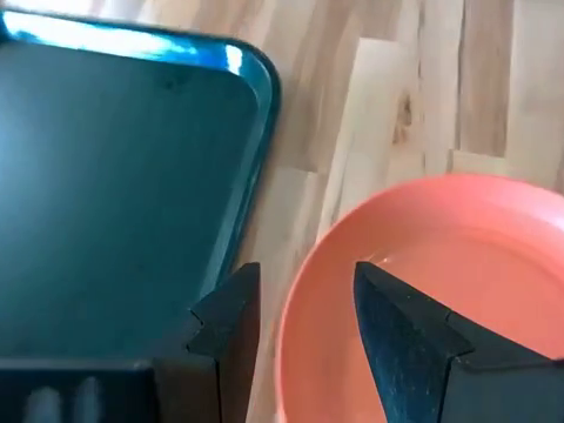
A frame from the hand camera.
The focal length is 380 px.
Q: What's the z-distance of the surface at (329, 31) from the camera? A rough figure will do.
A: 14 inches
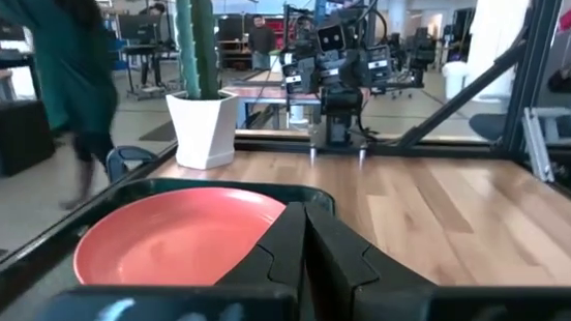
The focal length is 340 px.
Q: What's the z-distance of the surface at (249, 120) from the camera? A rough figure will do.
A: 78 inches
